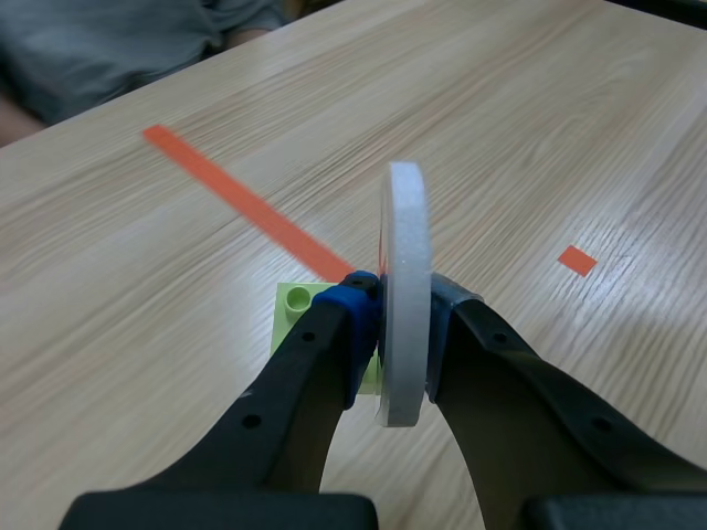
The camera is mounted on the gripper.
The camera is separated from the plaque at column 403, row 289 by 0.093 meters.
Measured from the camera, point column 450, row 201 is 0.320 meters away.
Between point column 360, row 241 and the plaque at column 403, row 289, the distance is 0.206 meters.
